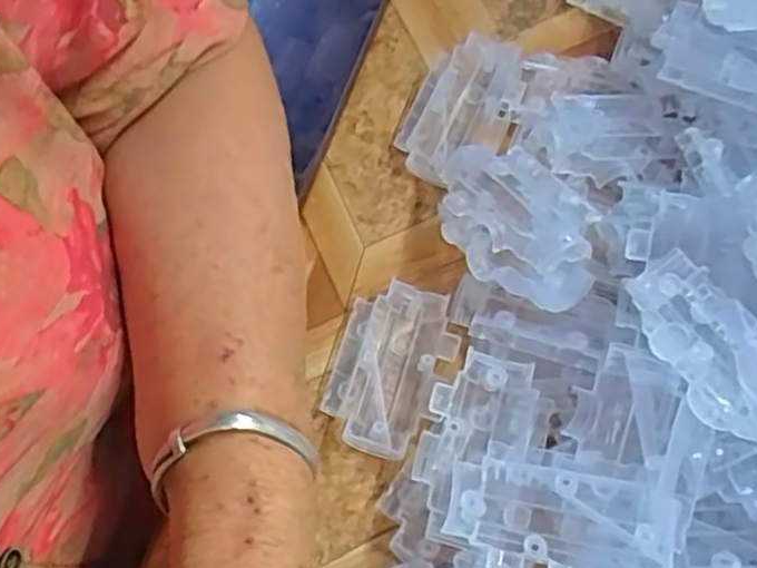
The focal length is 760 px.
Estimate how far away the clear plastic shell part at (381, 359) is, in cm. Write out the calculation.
Opposite edges: (420, 289), (366, 453)
Physical size ~ 6.9 cm
Apparent size = sqrt((420 - 366)**2 + (453 - 289)**2) = 173 px
Distance from the camera = focal length * physical size / apparent size = 760 * 6.9 / 173 = 30.3 cm
